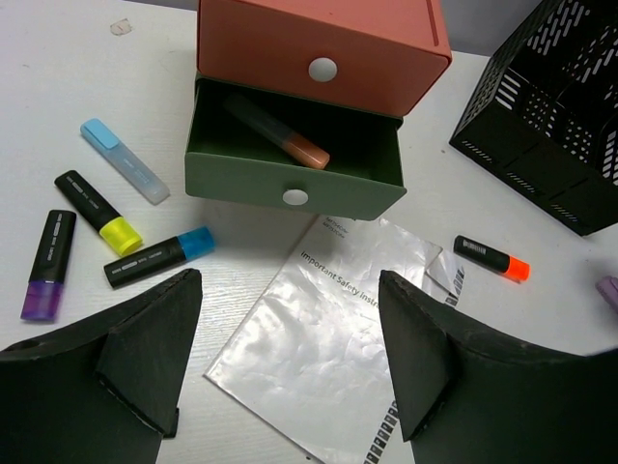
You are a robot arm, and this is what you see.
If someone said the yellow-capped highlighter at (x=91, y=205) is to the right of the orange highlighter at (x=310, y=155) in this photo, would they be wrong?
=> yes
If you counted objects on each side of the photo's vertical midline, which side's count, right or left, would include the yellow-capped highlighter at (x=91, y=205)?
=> left
